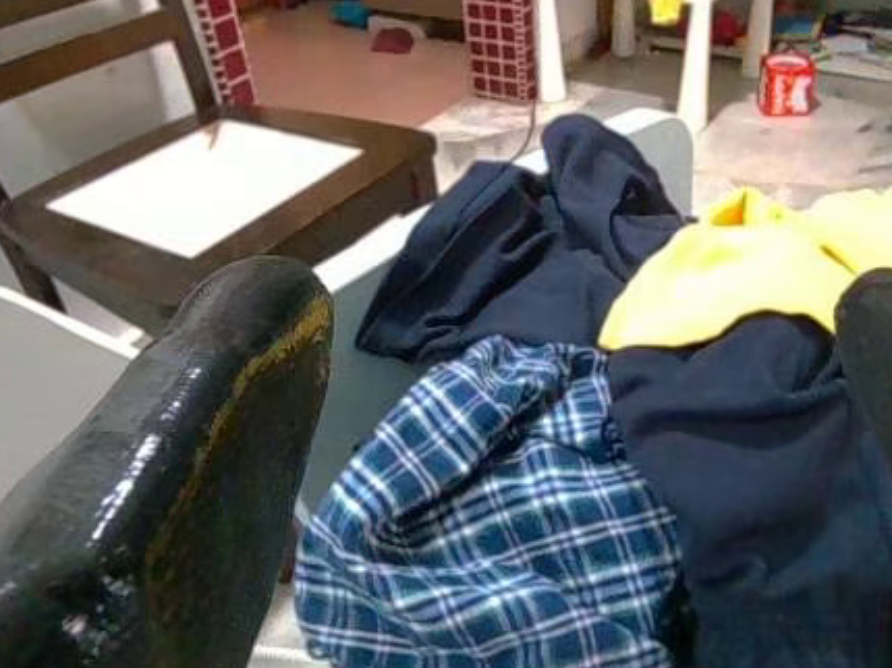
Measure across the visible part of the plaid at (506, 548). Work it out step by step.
Actual span ≈ 13.7 cm
Opposite edges: (303, 538), (680, 557)
Span in the image = sqrt((680 - 303)^2 + (557 - 538)^2) = 377 px
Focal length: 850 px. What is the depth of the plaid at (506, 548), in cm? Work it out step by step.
Distance = focal length * actual span / span in the image = 850 * 13.7 / 377 = 30.9 cm
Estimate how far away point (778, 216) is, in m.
0.433
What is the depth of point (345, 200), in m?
0.977
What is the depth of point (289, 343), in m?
0.083
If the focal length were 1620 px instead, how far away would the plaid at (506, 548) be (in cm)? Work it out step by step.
Distance = focal length * actual span / span in the image = 1620 * 13.7 / 377 = 58.9 cm
